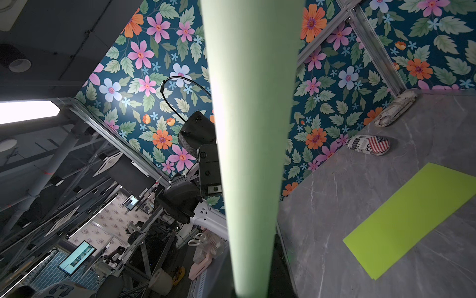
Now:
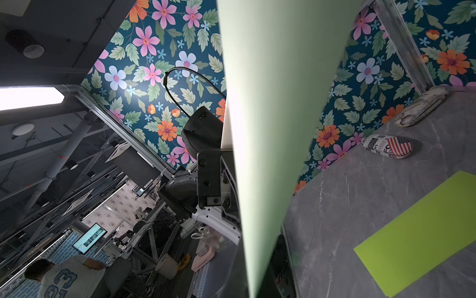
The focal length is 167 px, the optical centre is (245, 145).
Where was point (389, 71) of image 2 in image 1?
[367, 78]
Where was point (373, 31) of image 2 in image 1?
[350, 43]
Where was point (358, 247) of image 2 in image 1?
[347, 237]
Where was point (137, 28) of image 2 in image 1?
[132, 43]
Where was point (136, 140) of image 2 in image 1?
[131, 150]
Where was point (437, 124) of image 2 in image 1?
[410, 123]
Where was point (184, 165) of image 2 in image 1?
[180, 172]
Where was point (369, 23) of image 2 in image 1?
[346, 35]
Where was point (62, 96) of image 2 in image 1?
[58, 109]
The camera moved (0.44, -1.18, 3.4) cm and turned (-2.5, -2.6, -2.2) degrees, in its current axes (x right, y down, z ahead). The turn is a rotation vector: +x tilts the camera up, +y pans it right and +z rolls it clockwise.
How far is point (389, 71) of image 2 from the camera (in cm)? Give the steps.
In image 1: (367, 78)
Lens distortion: small, but non-square pixels can throw off triangulation
Depth: about 65.7 cm
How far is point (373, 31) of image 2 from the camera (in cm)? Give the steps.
In image 1: (350, 43)
Lens distortion: small, but non-square pixels can throw off triangulation
Depth: about 61.4 cm
